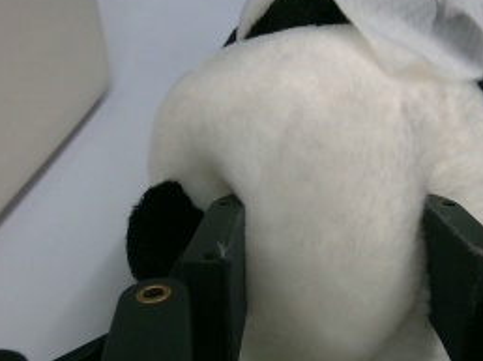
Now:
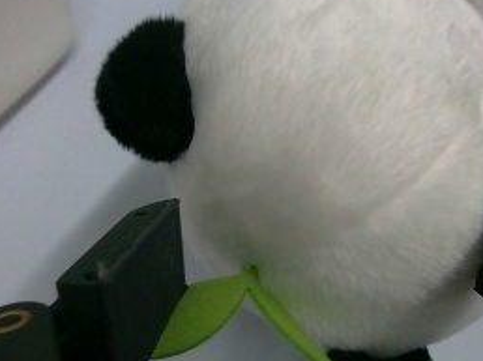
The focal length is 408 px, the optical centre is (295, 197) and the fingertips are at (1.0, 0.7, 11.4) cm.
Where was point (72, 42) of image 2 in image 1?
[107, 84]
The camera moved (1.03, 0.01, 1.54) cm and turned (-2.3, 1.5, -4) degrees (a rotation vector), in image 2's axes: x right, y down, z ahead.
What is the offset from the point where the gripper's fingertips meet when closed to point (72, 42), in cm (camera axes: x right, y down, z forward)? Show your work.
Same point in image 1: (107, 84)
Lens distortion: small
Corrected for the turn = (107, 84) rotated by (2.3, -1.5, 4) degrees = (101, 51)
Parallax in x = 101 - 72 = 29 px
Pixels from centre = 101 - 295 = -194 px
Depth = (focal length × move right - pixels from centre × move ahead) / parallax = (408 × 1.03 - (-194) × 1.54) / 29 = (420.24 - (-298.76)) / 29 = 719 / 29 = 24.8 cm
Right of the camera ≈ -13.7 cm
Down from the camera ≈ -9.5 cm
From the fingertips = (right, down, depth) - fingertips = (-13.7, -9.5, 24.8) - (1.0, 0.7, 11.4) = (-14.7, -10.2, 13.4) cm
Between the fingers? no
